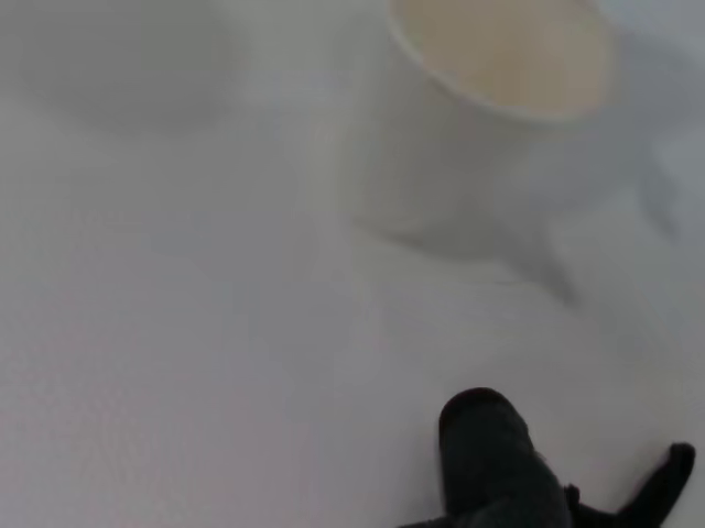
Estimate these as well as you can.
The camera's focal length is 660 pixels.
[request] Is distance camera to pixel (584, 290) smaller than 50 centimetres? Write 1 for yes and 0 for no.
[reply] 1
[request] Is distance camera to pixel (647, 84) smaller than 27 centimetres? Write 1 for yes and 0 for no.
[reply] 0
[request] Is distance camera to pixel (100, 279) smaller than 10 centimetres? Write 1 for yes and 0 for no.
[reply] 0
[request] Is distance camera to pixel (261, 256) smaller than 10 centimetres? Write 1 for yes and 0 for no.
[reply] 0
